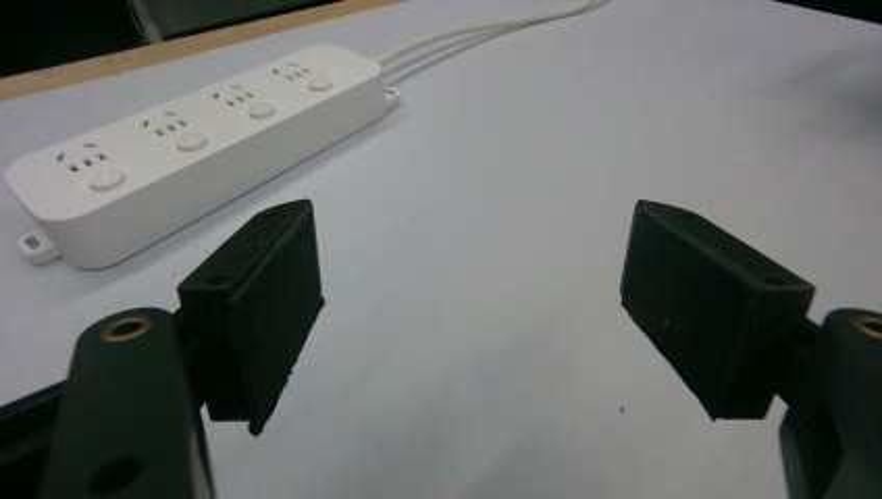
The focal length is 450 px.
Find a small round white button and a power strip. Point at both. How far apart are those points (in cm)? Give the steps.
Small round white button: pixel (194, 140), depth ≈ 22.6 cm
Power strip: pixel (121, 184), depth ≈ 20.4 cm
Difference in the image plane ≈ 3.3 cm
Depth difference = 22.6 − 20.4 = 2.2 cm
Distance = √(difference in the image plane² + depth difference²) = √(3.3² + 2.2²) = 4.0 cm
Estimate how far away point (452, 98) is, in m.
0.334
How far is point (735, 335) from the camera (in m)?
0.075
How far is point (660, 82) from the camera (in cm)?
35.7
